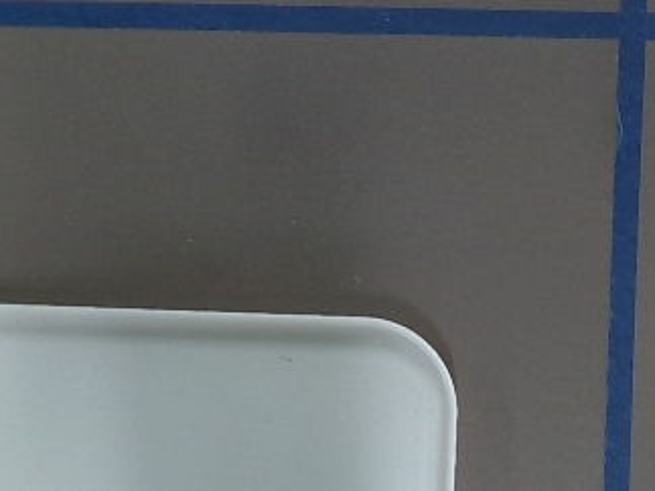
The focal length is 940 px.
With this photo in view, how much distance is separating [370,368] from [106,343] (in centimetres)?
10.1

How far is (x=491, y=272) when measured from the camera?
1.152 feet

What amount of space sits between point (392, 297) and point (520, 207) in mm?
59

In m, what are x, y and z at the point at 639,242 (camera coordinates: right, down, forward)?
(0.118, -0.001, 0.344)

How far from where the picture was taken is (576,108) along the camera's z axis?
34.8cm

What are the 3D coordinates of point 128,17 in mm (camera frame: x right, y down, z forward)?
(-74, -86, 371)

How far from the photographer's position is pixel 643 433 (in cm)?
34.2

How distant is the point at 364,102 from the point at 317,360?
0.325ft

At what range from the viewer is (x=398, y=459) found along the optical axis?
13.84 inches

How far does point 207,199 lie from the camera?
0.366 meters

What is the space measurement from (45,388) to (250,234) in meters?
0.098

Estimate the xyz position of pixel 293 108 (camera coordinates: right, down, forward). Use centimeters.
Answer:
(-1.3, -5.2, 36.2)

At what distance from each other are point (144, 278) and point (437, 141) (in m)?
0.123

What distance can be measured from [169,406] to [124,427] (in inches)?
0.75

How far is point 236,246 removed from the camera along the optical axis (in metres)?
0.364

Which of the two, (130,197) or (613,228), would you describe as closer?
(613,228)

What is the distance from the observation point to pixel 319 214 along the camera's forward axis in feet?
1.182

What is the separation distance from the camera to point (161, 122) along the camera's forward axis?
36.9cm

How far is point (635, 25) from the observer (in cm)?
34.5
